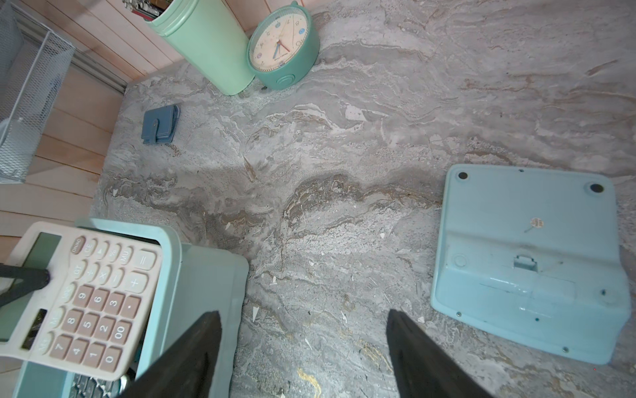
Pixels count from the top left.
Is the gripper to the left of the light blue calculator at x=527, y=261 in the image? Yes.
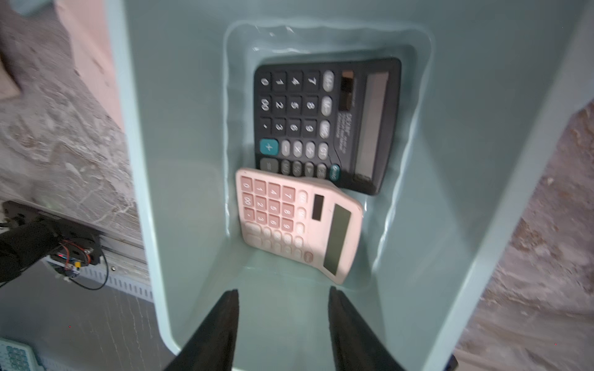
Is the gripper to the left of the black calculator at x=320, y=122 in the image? Yes.
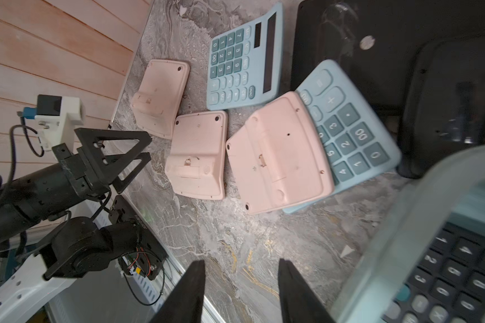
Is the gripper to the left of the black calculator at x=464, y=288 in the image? Yes.
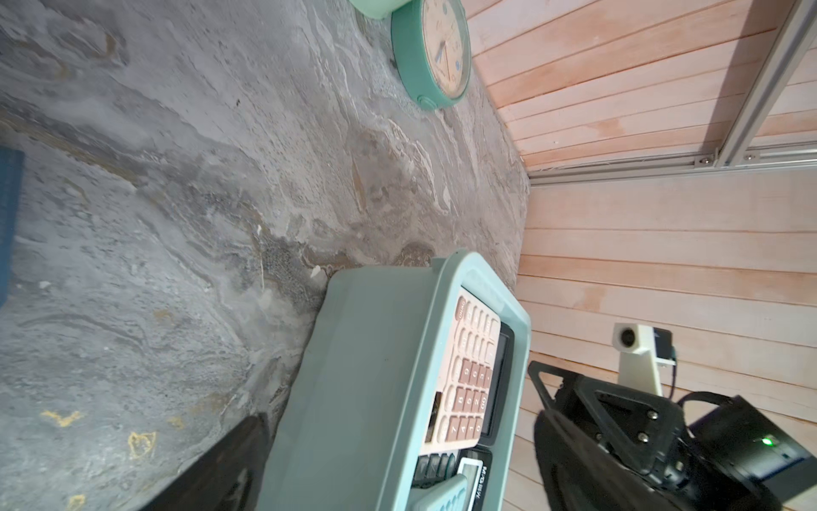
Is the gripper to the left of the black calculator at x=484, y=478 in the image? Yes.
